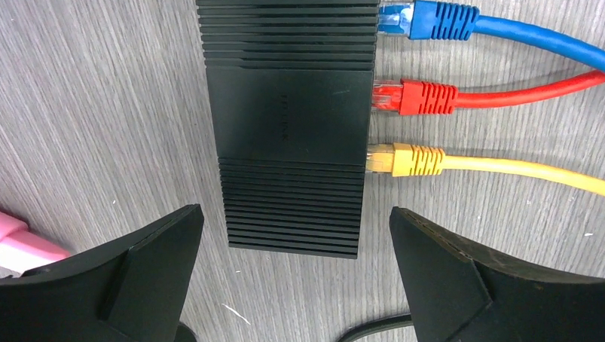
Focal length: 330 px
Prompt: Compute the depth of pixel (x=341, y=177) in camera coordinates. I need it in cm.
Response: about 13.9cm

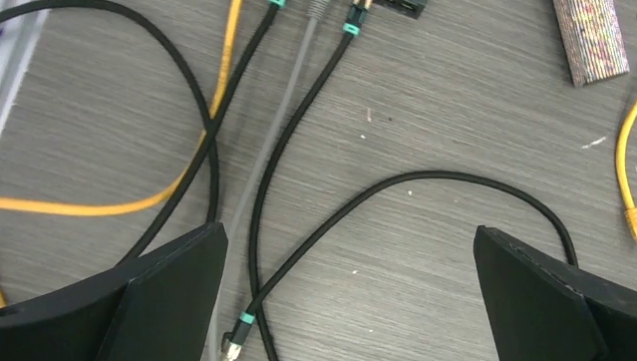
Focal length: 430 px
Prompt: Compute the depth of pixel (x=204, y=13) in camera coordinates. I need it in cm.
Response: about 33.0cm

